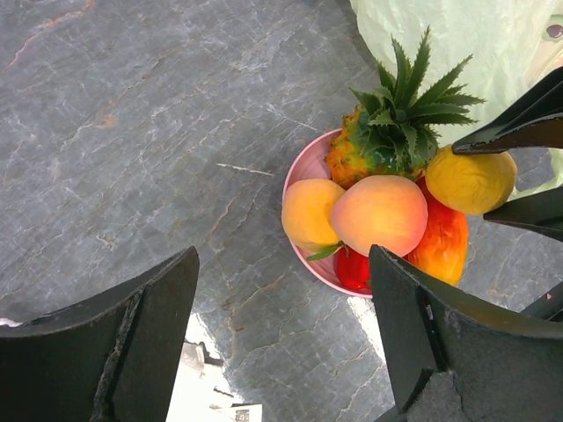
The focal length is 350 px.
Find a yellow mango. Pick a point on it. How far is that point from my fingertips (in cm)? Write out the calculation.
Where the fingertips would meet: at (282, 255), depth ~ 14.9 cm
Yellow mango: at (310, 201), depth ~ 32.9 cm
Forward = object depth - fingertip depth = 32.9 - 14.9 = 18.0 cm
Right of the fingertips ~ 2.4 cm
Down from the fingertips ~ -2.9 cm
Straight-line distance = sqrt(forward**2 + right**2 + down**2) = sqrt(18.0**2 + 2.4**2 + (-2.9)**2) = 18.4 cm
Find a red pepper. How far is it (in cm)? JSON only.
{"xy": [353, 265], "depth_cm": 34.5}
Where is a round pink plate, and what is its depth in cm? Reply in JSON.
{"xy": [310, 166], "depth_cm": 40.2}
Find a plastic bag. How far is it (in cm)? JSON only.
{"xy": [513, 37], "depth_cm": 41.2}
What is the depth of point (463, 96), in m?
0.242
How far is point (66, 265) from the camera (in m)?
0.358
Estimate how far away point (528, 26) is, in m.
0.420
